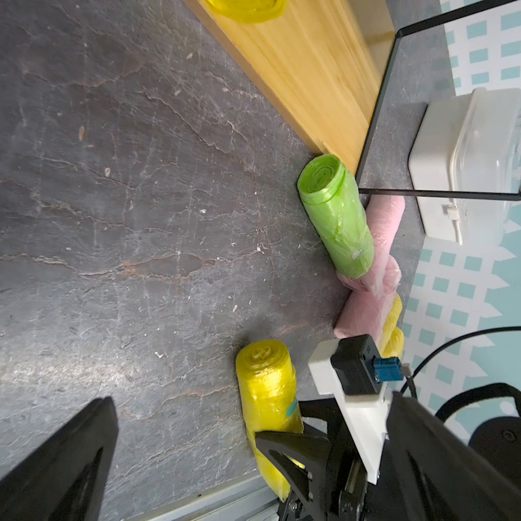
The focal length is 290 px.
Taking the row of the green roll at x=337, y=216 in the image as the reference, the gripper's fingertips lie below it.
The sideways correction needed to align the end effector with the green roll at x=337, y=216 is 8.6 centimetres right.
